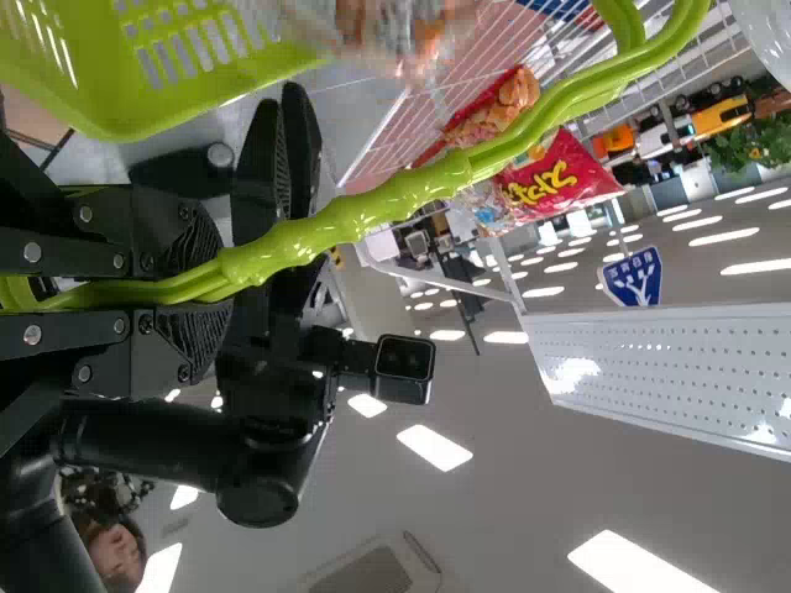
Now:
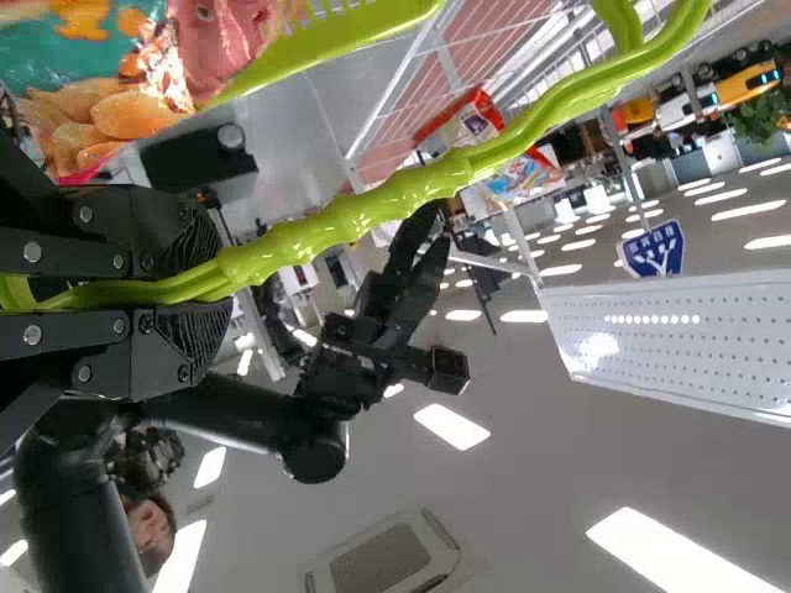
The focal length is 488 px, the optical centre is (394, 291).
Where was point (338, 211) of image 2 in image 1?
moved
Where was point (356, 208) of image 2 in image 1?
moved
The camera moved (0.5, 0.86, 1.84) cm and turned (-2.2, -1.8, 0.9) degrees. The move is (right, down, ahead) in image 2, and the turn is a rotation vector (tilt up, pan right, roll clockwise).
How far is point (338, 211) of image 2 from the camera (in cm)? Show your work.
Same point in image 1: it moved, so can't triangulate
Depth ≈ 15.8 cm
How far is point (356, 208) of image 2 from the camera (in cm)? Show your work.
Same point in image 1: it moved, so can't triangulate
Depth ≈ 16.0 cm
